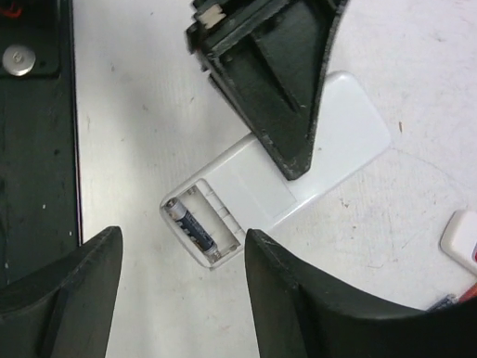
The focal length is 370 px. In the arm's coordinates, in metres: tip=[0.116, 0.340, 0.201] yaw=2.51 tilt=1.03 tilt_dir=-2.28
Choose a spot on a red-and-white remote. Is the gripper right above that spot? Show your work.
Red-and-white remote: at (468, 238)
Where the gripper would land: (155, 243)
Error right in the image: about 0.323 m
Error up in the image: about 0.007 m
Image right, in the arm's axes = (cos(yaw), sin(yaw)) = (cos(2.51), sin(2.51)) = (-0.807, 0.590)
Image up, in the arm's axes = (-sin(yaw), cos(yaw)) = (-0.590, -0.807)
Move = error right * image right + error up * image up = 0.323 * (-0.807, 0.590) + 0.007 * (-0.590, -0.807) = (-0.265, 0.185) m
New position = tip + move = (0.116, 0.340) + (-0.265, 0.185) = (-0.149, 0.525) m
Length of the move = sqrt((-0.265)^2 + 0.185^2) = 0.323 m
Lined up (within 0.02 m)? 0.323 >= 0.02, so no
